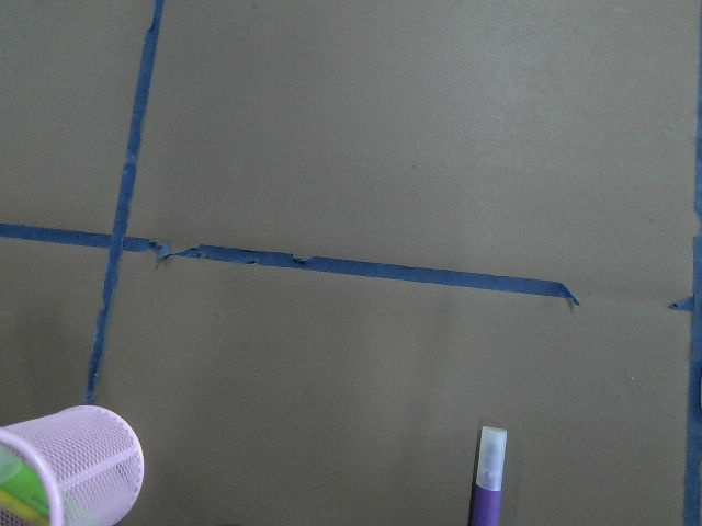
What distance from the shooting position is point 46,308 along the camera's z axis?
1.176ft

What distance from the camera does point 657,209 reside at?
343 mm

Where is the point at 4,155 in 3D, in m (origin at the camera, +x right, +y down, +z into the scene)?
(-0.259, -0.079, 0.376)

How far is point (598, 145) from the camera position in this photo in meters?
0.352

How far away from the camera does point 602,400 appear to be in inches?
12.94

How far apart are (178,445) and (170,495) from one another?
0.033 m

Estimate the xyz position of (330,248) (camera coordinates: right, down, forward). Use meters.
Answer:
(-0.015, -0.009, 0.353)

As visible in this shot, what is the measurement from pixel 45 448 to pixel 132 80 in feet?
0.852

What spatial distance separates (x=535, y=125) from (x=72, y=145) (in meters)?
0.336

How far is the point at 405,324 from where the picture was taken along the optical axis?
343 millimetres

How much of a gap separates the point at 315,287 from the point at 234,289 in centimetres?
5.7

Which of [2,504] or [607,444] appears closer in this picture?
[2,504]

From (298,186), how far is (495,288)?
153mm

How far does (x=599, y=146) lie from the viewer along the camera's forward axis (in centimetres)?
35.1

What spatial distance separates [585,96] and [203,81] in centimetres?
27.5

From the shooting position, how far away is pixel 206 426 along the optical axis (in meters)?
0.341

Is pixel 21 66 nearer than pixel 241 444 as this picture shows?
No

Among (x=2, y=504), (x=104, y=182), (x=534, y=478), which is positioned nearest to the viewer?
(x=2, y=504)

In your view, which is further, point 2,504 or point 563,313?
point 563,313

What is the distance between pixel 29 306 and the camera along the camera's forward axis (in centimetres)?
36.0

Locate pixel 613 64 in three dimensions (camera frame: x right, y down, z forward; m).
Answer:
(0.185, -0.140, 0.359)

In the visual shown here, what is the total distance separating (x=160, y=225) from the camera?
0.362 meters

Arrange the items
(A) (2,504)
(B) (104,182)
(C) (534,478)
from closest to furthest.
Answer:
(A) (2,504) < (C) (534,478) < (B) (104,182)
